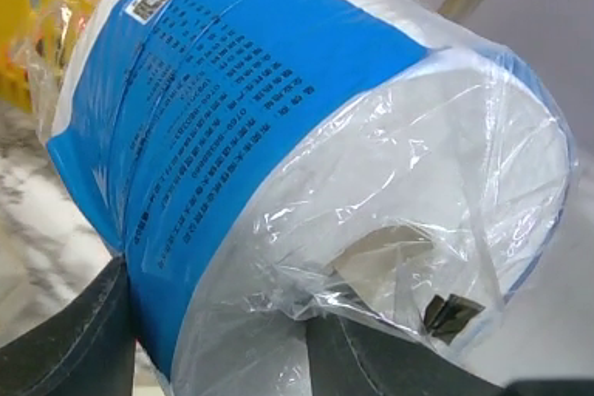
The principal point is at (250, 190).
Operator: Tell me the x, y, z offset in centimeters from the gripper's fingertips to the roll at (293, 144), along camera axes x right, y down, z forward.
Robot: [1.3, -2.7, -4.6]
